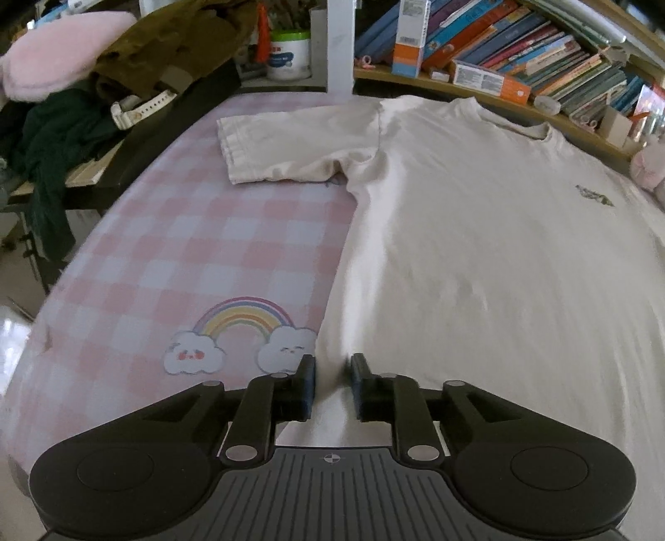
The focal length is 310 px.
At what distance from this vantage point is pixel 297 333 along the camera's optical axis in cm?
18.2

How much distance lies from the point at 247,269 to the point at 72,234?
1.113ft

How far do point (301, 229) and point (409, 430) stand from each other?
0.622ft

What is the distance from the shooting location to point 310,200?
10.13 inches

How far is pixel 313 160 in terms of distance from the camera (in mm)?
296

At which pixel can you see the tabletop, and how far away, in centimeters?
(187,250), 22.1 centimeters

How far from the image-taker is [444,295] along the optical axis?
20.0cm

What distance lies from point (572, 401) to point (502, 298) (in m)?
0.091

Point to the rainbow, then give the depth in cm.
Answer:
(245, 321), 18.6 cm

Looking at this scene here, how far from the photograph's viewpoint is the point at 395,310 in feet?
0.631

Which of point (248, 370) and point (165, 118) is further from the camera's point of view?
point (165, 118)

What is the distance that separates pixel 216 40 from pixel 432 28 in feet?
1.151

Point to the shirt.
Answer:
[478,250]

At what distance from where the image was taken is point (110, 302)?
0.190m

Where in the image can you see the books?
[540, 54]

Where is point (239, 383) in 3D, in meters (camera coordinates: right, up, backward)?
(-0.052, -0.053, -0.162)

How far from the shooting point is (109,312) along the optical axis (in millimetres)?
184

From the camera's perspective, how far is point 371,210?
0.238 m

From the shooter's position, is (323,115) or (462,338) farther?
(323,115)

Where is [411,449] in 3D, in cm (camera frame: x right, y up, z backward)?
(1.7, -3.6, -6.1)
